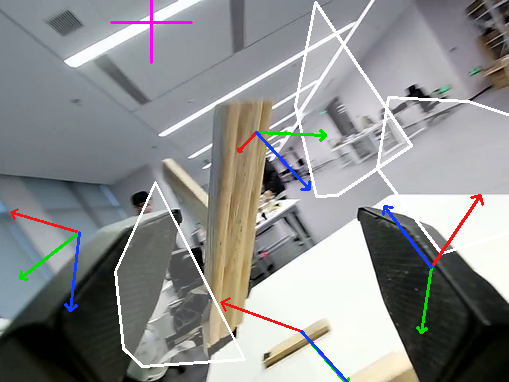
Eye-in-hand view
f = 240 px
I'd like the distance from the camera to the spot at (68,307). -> 1.7 inches
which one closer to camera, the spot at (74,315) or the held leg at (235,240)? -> the spot at (74,315)
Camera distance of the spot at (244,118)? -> 6.4 inches
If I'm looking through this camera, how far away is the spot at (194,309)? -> 8.5 inches
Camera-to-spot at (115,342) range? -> 2.2 inches
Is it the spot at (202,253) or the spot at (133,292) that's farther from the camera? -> the spot at (202,253)
